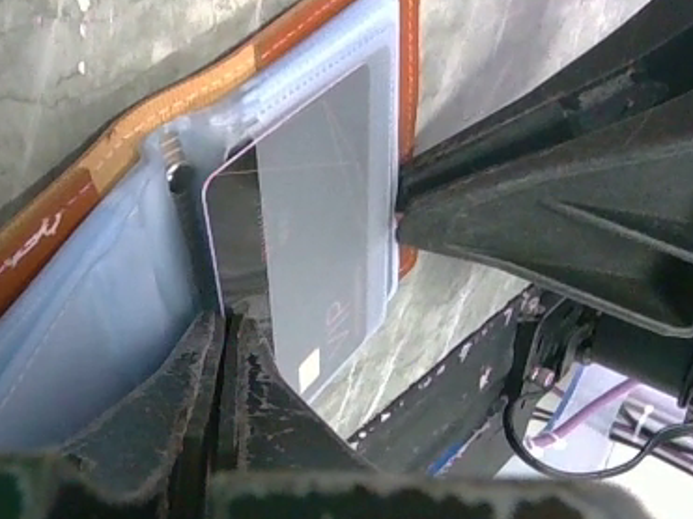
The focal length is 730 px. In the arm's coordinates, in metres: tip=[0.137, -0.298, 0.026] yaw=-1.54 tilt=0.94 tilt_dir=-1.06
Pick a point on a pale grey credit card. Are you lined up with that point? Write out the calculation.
Pale grey credit card: at (309, 213)
Where the gripper would land, going straight down: (193, 302)
Gap right in the image: about 0.023 m
Gap up in the image: about 0.017 m
Image right, in the arm's axes = (cos(yaw), sin(yaw)) = (cos(-1.54), sin(-1.54)) = (0.031, -1.000)
Image up, in the arm's axes = (-sin(yaw), cos(yaw)) = (1.000, 0.031)
Move = gap right * image right + gap up * image up = 0.023 * (0.031, -1.000) + 0.017 * (1.000, 0.031) = (0.018, -0.022) m
Target = tip + move = (0.137, -0.298) + (0.018, -0.022) = (0.155, -0.320) m
Distance to move = sqrt(0.018^2 + (-0.022)^2) = 0.028 m
Lined up (within 0.02 m)? 0.028 >= 0.02, so no
